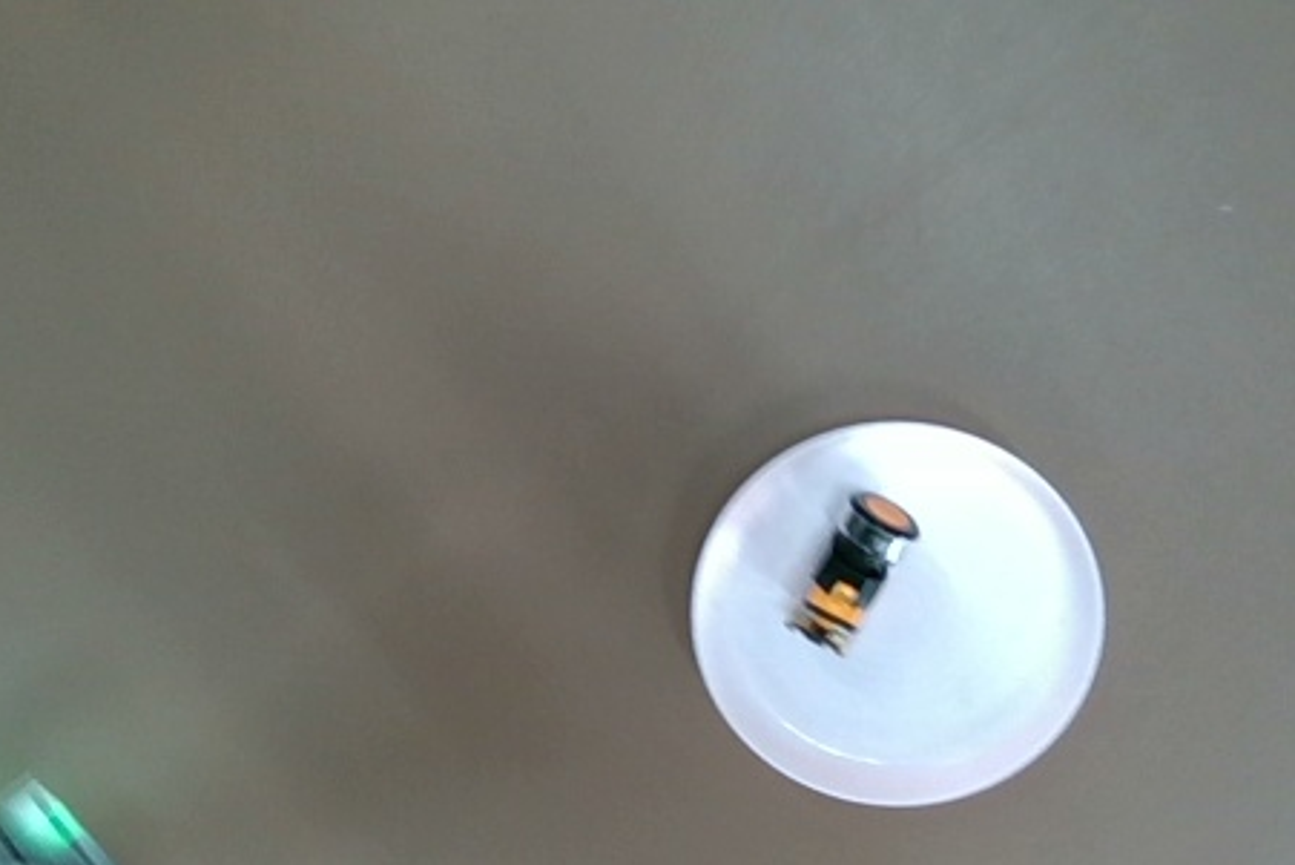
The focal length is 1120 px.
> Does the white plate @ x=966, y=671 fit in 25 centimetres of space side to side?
yep
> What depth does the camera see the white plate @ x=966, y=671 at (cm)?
approx. 52.7 centimetres
